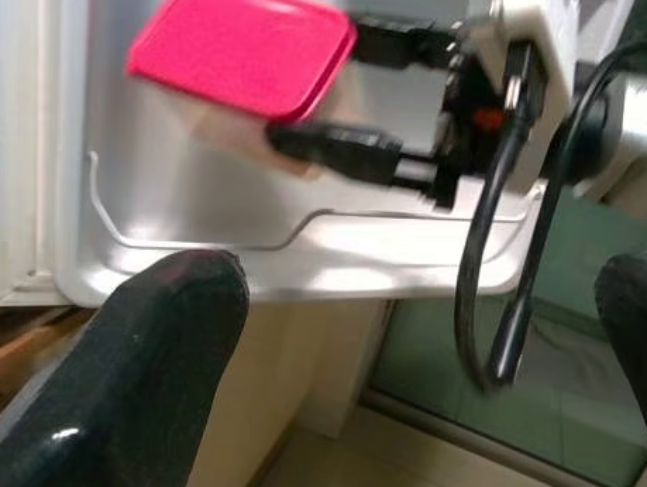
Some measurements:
- Estimate depth: point (539, 54). Roughly is fine.
- 182 mm
- Depth estimate for point (185, 52), please. Roughly is fine.
- 263 mm
- Point (374, 219) and point (109, 244): distance? Roughly is fine.
- 181 mm
- Which sits closer to the camera, point (279, 239) or point (109, 244), in this frame?
- point (109, 244)
